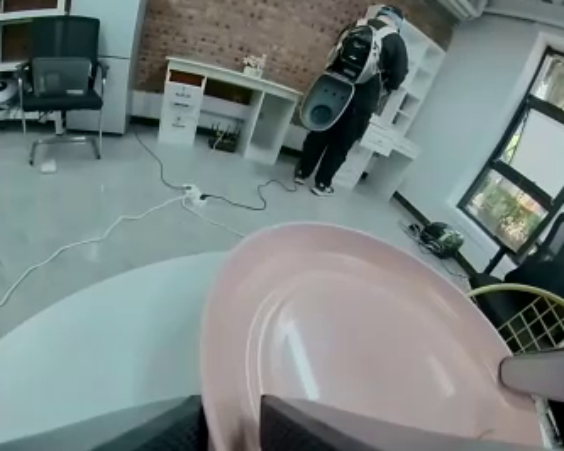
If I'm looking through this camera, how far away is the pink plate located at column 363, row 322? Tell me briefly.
0.16 m.
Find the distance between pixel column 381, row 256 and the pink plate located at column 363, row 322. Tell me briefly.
Around 0.05 m, point to point.
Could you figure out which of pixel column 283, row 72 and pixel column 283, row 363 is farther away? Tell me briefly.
Pixel column 283, row 72 is the more distant one.
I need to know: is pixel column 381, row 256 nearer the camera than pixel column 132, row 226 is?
yep
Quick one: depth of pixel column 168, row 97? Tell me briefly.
Maybe 1.79 m.
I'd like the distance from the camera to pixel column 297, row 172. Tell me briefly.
Roughly 2.31 m.
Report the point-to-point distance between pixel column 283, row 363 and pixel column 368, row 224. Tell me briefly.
My estimate is 2.17 m.
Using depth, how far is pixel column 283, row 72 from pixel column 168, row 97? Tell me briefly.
About 1.24 m, straight-line.
